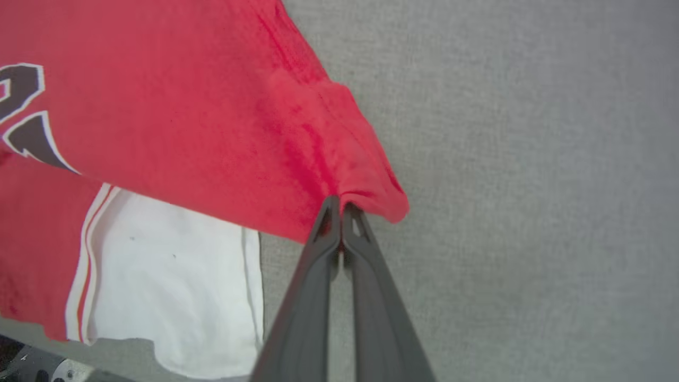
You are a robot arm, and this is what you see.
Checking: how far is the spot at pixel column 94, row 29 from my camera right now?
approx. 15.7 centimeters
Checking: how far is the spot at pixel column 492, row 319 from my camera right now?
approx. 15.5 centimeters
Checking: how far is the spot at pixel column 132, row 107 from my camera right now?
approx. 15.5 centimeters
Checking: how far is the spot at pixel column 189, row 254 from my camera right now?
approx. 15.3 centimeters
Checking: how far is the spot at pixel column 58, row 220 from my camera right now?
approx. 15.4 centimeters
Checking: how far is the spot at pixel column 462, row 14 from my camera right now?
approx. 16.3 centimeters
